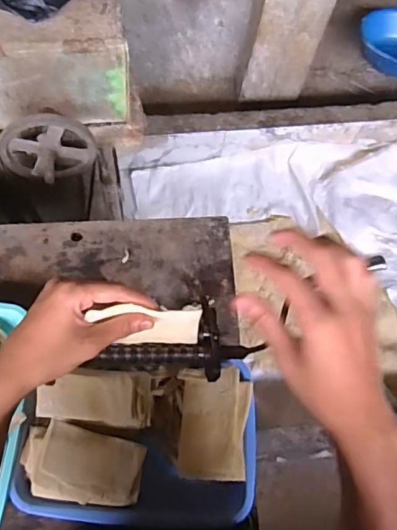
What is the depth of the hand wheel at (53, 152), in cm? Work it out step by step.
Edges: (0, 148), (97, 148)
True span ≈ 20.7 cm
Span in the image = 97 - 0 = 97 px
Focal length ≈ 490 px
Depth = focal length * true span / span in the image = 490 * 20.7 / 97 = 104.6 cm
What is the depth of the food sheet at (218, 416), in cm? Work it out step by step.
Edges: (225, 367), (215, 481)
True span ≈ 14.9 cm
Span in the image = sqrt((225 - 215)^2 + (481 - 367)^2) = 114 px
Depth = focal length * true span / span in the image = 490 * 14.9 / 114 = 64.0 cm
